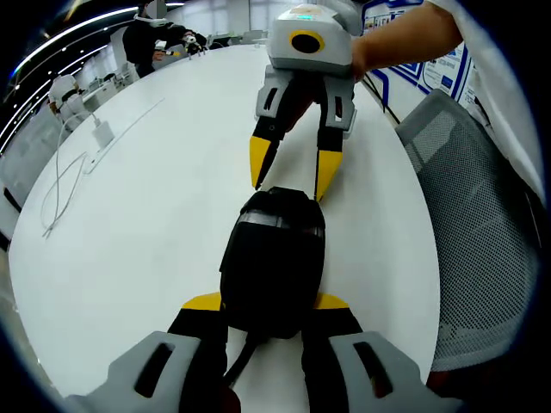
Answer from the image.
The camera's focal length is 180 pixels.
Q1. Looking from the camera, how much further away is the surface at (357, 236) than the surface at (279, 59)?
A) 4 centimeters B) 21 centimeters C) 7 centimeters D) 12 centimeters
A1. A

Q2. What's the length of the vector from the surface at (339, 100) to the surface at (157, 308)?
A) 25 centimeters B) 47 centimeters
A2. A

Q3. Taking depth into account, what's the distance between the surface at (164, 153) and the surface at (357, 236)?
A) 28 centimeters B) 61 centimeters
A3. A

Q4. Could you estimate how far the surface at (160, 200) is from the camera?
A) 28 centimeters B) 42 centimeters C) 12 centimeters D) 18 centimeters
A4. D

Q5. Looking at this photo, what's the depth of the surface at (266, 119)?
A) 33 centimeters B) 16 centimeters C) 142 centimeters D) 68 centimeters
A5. B

